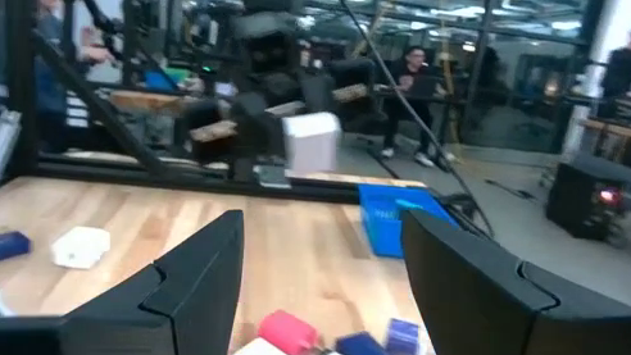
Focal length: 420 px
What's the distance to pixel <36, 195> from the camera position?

60.0 centimeters

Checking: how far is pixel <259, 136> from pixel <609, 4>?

618.5 centimeters

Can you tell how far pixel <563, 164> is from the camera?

337.8 centimeters

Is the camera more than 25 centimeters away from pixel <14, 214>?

yes

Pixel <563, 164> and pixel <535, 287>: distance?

383.0 centimeters

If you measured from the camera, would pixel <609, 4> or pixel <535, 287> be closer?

pixel <535, 287>

